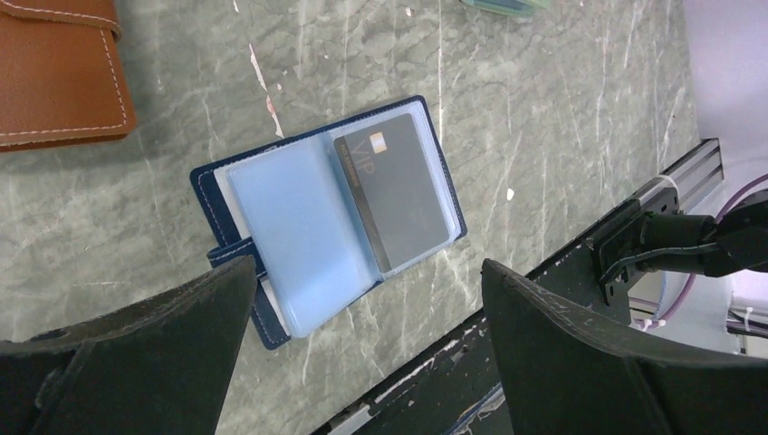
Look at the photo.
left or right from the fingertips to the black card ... right
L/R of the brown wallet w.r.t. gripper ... left
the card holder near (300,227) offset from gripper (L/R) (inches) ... 1.5 to the left
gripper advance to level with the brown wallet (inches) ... 1.9
